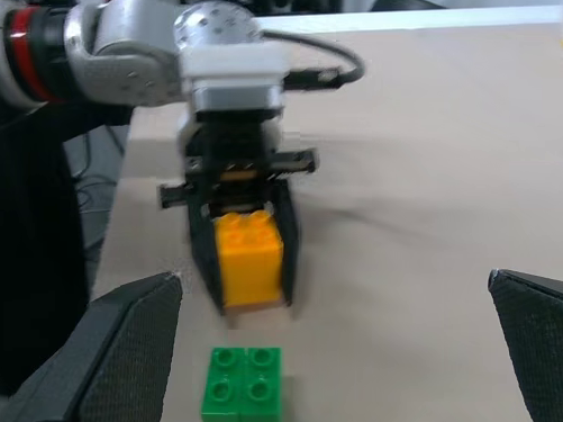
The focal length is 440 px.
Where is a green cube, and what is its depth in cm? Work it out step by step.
Position in the image: (241, 400)
Opposite edges: (202, 401), (281, 401)
Span in the image = 281 - 202 = 79 px
Real span ~ 3.0 cm
Depth = focal length * real span / span in the image = 440 * 3.0 / 79 = 16.7 cm
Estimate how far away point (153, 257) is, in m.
0.283
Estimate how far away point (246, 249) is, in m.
0.227
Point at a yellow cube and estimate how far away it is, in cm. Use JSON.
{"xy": [245, 258], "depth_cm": 22.7}
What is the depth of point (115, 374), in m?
0.067
